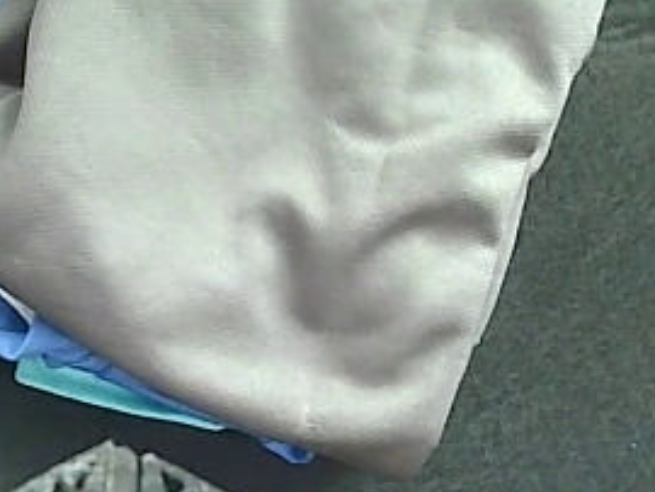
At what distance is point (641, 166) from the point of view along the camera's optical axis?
0.427 metres

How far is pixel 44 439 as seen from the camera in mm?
309

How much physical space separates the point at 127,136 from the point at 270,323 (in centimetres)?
6.3

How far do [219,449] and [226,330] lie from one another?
0.202ft

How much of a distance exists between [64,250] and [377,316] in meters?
0.086

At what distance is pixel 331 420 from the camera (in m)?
0.293

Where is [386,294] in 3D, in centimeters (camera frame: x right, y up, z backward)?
(1.6, -1.3, -30.1)

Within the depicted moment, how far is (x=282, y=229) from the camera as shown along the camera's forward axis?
29.9 centimetres

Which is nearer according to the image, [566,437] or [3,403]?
[3,403]

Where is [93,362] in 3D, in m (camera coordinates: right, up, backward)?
(-0.063, -0.031, -0.291)

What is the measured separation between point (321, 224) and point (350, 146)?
2.3 cm

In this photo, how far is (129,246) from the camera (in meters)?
0.277

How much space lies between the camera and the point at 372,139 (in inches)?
12.07

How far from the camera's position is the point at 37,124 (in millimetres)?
270

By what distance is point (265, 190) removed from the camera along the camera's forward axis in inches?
11.75

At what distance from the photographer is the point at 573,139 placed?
1.367ft

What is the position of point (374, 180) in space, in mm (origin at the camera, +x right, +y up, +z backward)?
(12, 18, -305)

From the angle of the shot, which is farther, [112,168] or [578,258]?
[578,258]

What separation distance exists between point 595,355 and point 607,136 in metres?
0.080

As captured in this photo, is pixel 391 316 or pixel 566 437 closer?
pixel 391 316

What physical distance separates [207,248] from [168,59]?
0.051 m
